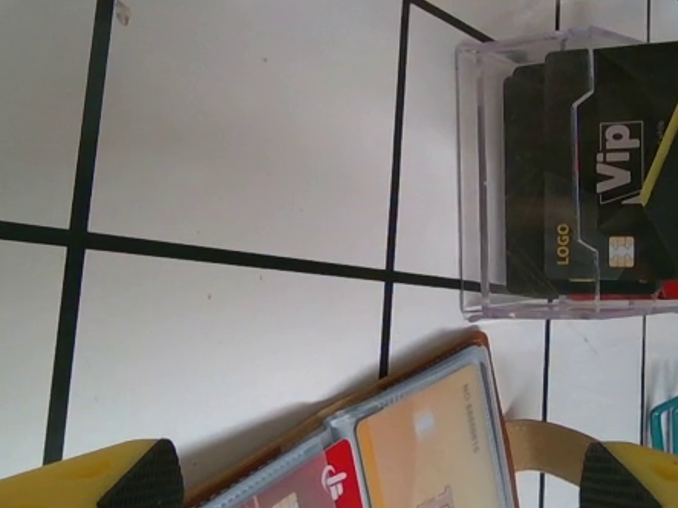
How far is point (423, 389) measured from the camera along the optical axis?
0.644 feet

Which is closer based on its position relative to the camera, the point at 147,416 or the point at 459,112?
the point at 147,416

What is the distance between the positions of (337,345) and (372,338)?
1.5 centimetres

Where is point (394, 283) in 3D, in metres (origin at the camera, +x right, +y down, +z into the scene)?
(0.019, 0.010, 0.205)

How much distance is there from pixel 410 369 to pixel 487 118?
106 millimetres

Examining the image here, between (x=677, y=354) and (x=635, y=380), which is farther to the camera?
(x=677, y=354)

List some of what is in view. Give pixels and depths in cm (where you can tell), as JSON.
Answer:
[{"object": "orange-gold card", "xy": [438, 498], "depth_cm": 19.8}, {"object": "clear tray", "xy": [473, 185]}, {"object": "black card", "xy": [605, 155], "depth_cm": 21.4}]

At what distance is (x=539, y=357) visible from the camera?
0.260 m

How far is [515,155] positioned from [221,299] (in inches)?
5.21

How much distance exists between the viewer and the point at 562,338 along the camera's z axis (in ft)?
0.893

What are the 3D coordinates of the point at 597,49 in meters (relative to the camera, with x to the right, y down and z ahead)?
(0.094, -0.074, 0.214)

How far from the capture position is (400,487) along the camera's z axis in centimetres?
18.7

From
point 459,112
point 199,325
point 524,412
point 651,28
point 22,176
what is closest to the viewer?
point 22,176

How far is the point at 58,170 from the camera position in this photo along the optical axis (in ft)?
0.455

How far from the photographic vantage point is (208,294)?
16.2 centimetres

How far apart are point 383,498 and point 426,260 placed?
0.080 m

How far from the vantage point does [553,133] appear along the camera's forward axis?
0.223m

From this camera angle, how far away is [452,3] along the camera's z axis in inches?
8.98
